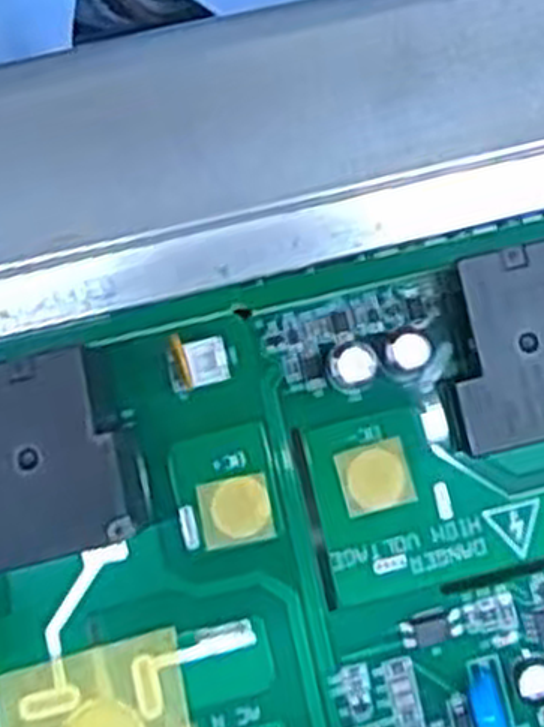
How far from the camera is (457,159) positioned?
18.7cm

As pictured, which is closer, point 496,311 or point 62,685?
point 496,311

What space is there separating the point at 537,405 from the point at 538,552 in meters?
0.033

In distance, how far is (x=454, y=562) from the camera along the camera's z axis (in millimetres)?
199

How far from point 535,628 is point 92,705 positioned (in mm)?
76

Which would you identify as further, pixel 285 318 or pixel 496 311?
pixel 285 318

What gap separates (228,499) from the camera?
0.202 m

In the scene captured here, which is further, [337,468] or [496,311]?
[337,468]

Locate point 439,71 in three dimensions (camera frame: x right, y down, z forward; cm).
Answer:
(2.9, -5.1, 18.8)

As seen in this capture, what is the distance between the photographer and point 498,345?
0.588 ft

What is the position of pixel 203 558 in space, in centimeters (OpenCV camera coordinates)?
(-1.1, 3.2, 20.2)

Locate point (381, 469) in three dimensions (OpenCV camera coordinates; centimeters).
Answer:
(2.0, 1.8, 19.9)

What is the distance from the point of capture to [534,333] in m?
0.178

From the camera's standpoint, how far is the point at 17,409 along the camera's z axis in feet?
0.604

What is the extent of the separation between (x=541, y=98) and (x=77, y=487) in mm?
101

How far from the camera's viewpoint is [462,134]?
0.187m

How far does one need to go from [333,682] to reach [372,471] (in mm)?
35

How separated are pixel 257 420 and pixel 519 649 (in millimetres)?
60

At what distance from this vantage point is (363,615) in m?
0.200

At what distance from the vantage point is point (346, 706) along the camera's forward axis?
19.9 centimetres
